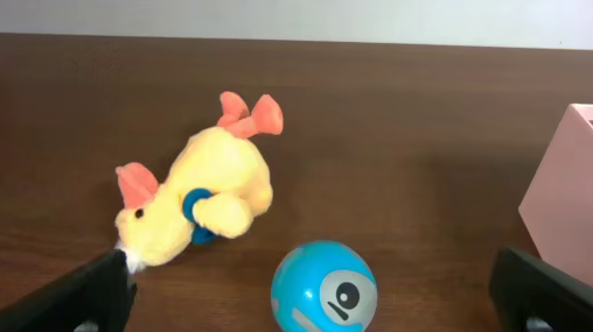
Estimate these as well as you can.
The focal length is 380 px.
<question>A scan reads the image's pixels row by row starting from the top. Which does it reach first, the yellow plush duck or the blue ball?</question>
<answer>The yellow plush duck</answer>
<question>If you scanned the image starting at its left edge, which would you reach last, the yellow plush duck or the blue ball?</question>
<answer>The blue ball</answer>
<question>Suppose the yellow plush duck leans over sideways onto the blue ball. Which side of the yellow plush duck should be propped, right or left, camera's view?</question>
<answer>Right</answer>
